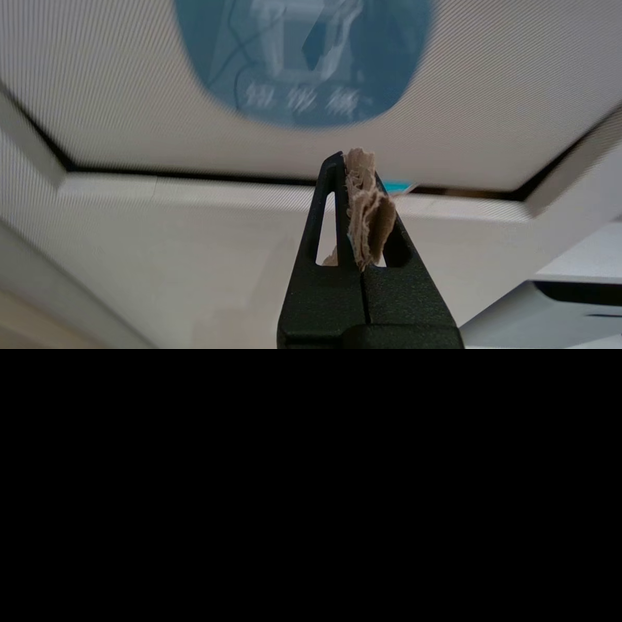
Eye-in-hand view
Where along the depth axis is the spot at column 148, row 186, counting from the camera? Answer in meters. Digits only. 0.200
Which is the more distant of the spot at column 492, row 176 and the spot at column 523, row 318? spot at column 523, row 318
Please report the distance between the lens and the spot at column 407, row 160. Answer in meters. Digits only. 0.195
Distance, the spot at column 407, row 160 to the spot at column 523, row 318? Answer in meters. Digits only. 0.480
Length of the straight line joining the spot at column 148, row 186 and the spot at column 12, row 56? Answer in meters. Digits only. 0.087
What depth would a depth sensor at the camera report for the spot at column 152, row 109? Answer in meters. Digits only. 0.158
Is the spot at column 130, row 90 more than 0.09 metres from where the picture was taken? yes
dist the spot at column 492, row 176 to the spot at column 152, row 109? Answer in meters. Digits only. 0.195
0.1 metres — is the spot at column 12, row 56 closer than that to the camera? no
